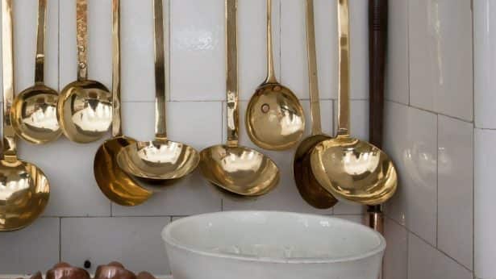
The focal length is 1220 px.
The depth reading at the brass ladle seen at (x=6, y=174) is 1.5m.
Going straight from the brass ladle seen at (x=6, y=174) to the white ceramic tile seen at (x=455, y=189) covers 0.5m.
